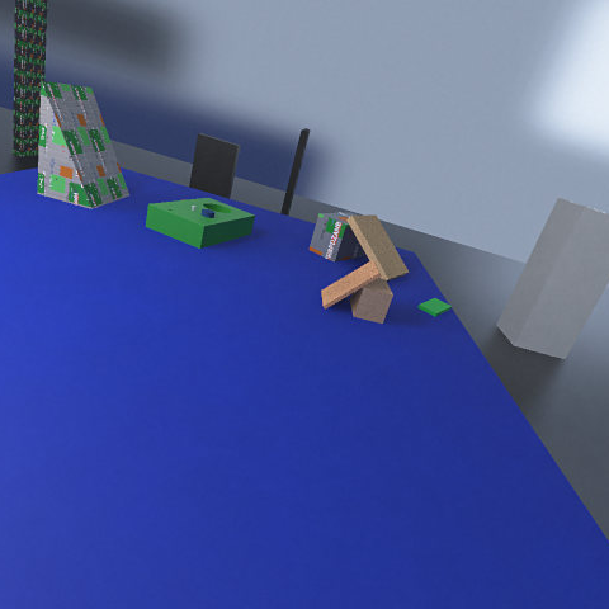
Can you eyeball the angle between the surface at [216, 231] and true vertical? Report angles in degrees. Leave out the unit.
1
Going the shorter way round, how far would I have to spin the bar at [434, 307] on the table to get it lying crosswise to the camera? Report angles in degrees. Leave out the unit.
51
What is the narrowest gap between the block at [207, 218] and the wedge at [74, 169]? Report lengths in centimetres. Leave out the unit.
8.4
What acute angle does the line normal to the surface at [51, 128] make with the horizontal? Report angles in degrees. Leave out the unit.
1
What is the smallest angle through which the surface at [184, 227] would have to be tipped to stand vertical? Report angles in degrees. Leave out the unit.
1
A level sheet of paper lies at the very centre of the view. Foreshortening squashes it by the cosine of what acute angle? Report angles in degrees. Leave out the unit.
67
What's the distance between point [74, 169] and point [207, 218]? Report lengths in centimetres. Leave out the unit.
19.6
